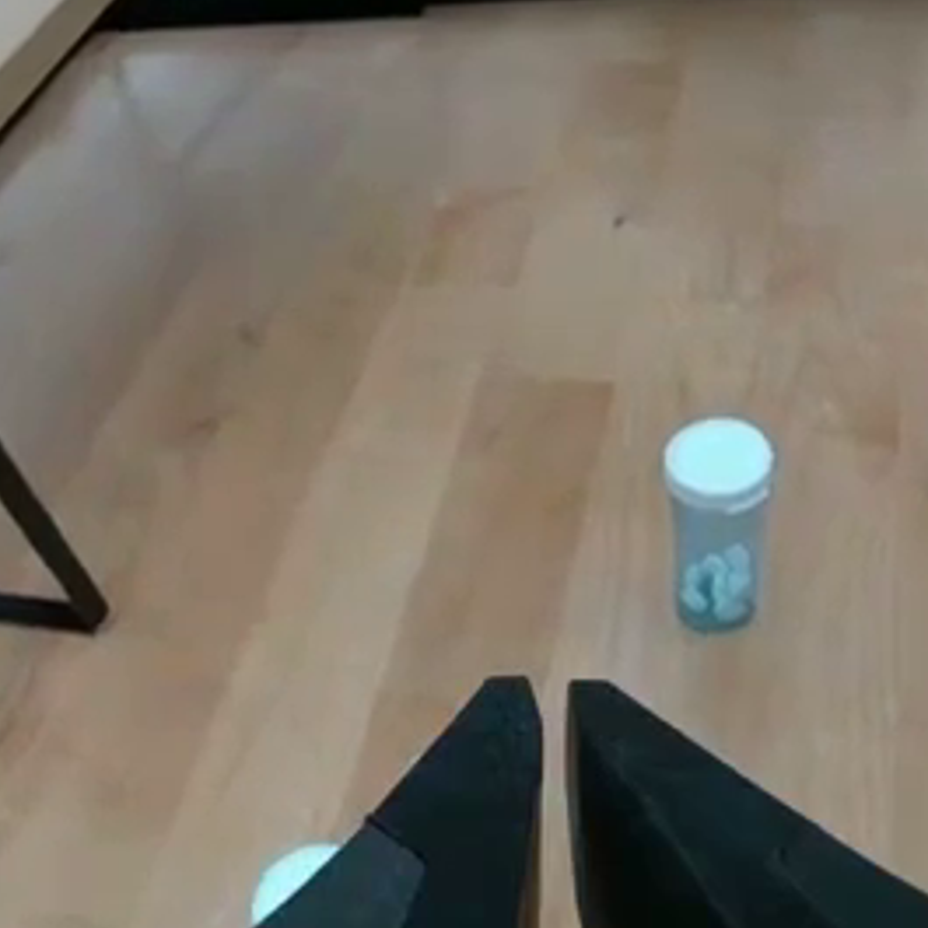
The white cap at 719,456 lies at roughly 28.3 cm from the camera.
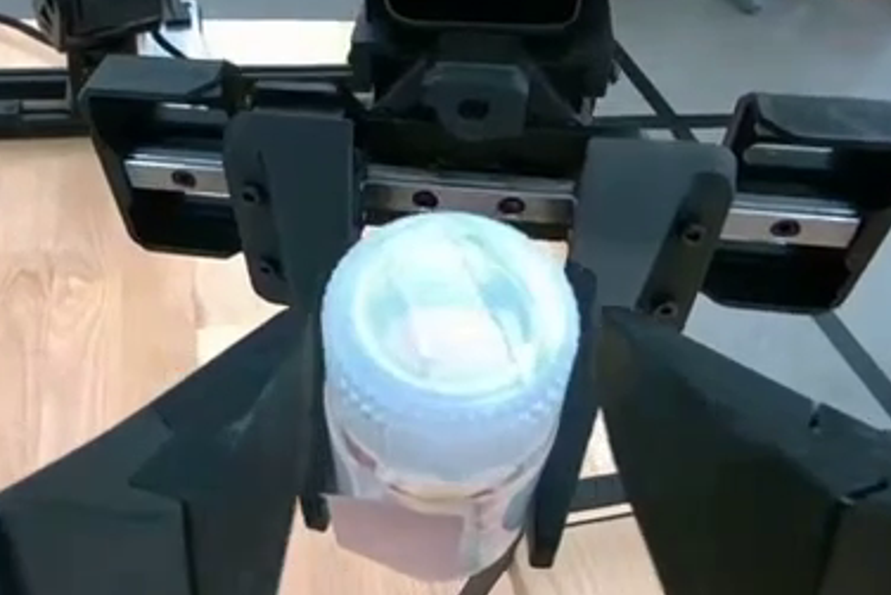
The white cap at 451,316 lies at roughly 9.3 cm from the camera.
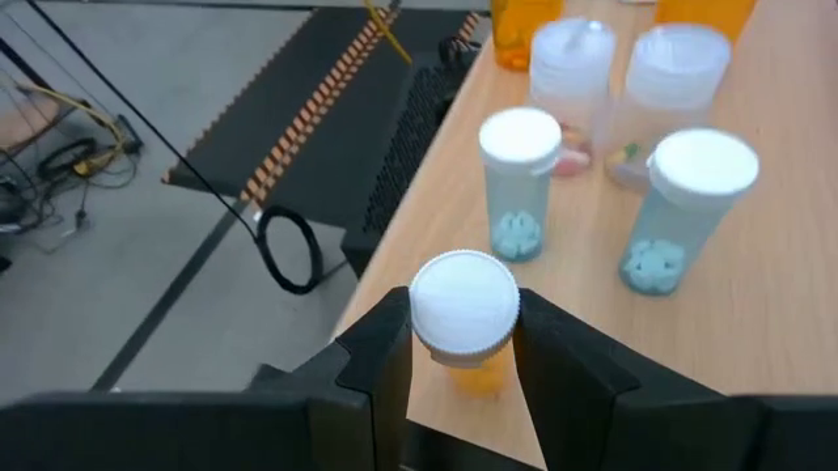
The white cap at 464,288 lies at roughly 9.7 cm from the camera.
